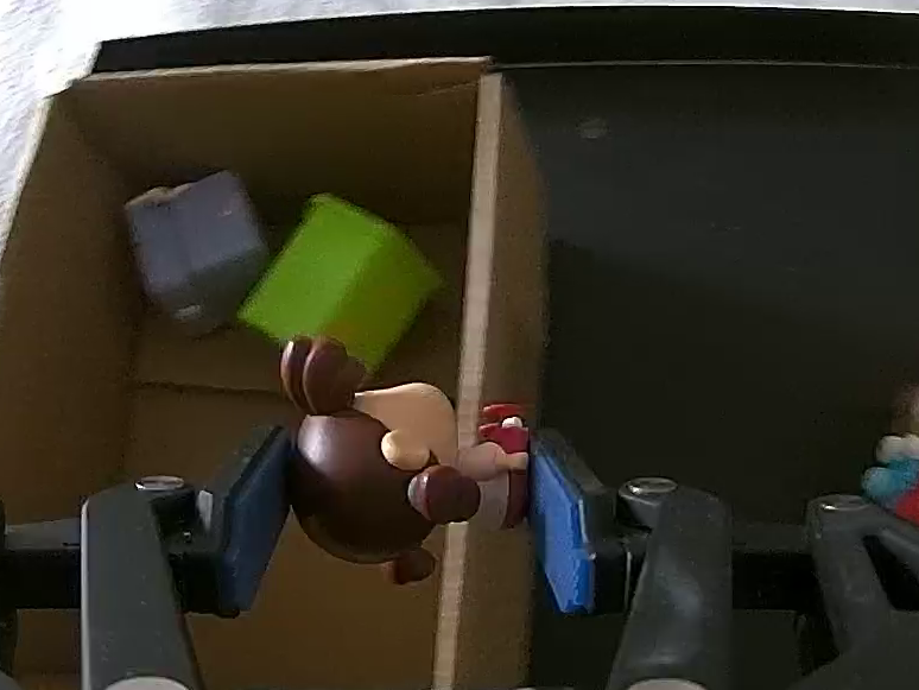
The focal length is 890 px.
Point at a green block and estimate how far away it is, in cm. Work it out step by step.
Location: (337, 282)
Edge pixels: (280, 251), (406, 332)
Size in pixels = √((406 - 280)² + (332 - 251)²) = 150 px
Actual size ≈ 4.8 cm
Depth = focal length × actual size / size in pixels = 890 × 4.8 / 150 = 28.5 cm
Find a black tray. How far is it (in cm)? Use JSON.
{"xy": [797, 164], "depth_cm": 31.7}
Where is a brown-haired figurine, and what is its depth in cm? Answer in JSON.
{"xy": [386, 473], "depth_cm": 11.8}
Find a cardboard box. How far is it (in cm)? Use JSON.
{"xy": [487, 282], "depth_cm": 21.8}
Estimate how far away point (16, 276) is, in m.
0.259
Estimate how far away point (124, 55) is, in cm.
37.2
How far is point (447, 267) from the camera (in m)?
0.307
